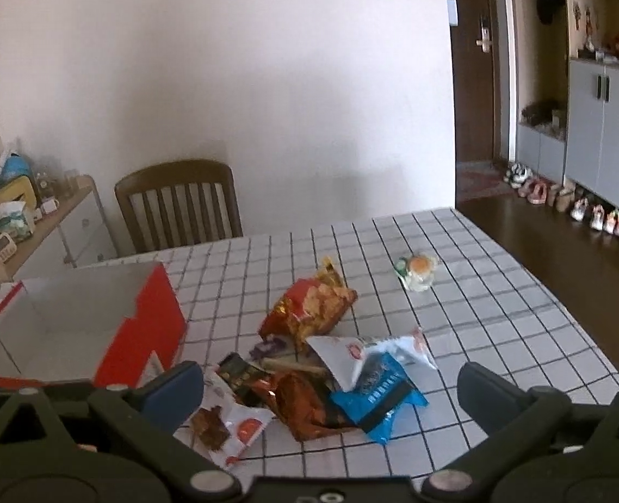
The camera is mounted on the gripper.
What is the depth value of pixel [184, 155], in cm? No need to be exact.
126 centimetres

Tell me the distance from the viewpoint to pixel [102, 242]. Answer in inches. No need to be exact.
49 inches

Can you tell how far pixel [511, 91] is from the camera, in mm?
2530 millimetres

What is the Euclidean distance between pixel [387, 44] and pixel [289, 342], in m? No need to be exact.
1.04 metres

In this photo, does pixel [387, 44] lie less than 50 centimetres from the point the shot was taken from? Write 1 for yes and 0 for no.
0

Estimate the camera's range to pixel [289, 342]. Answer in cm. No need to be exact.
47 centimetres

